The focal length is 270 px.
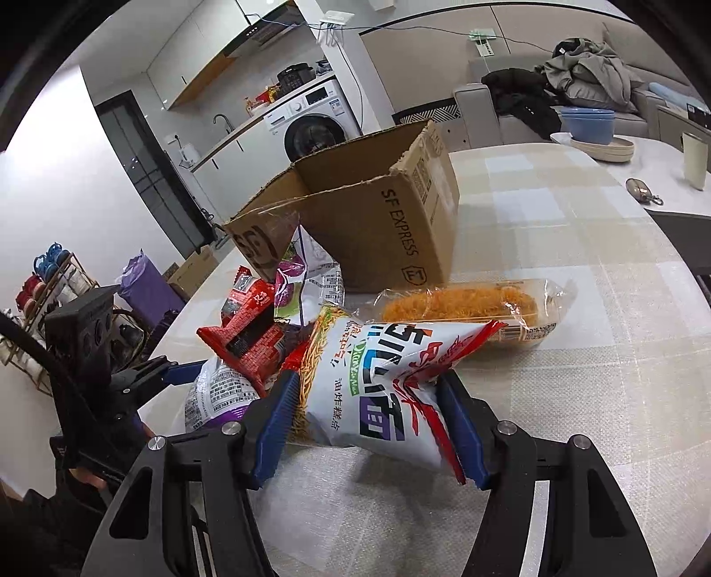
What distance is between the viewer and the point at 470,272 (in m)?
0.228

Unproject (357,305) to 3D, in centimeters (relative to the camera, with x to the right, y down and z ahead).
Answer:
(-1.0, -0.2, 25.4)

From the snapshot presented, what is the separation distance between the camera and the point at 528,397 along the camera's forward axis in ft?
0.450

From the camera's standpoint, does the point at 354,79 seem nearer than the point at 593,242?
No

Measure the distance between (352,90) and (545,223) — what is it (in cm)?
195.7

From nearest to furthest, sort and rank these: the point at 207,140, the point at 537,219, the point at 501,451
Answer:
the point at 501,451, the point at 537,219, the point at 207,140

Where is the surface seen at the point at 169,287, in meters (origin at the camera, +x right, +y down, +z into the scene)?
(-1.239, -0.125, 1.370)

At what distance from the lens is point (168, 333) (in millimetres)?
418

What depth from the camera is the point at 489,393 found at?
5.92 inches

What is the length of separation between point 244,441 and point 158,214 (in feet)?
10.142

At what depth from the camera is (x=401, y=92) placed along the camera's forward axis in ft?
5.852

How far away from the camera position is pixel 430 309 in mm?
156

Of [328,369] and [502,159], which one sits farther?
[502,159]

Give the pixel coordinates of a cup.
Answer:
[693,160]

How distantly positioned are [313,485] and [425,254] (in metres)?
0.181

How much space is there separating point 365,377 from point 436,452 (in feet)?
0.127

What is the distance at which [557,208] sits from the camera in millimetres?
242

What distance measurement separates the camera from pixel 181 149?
2060 millimetres
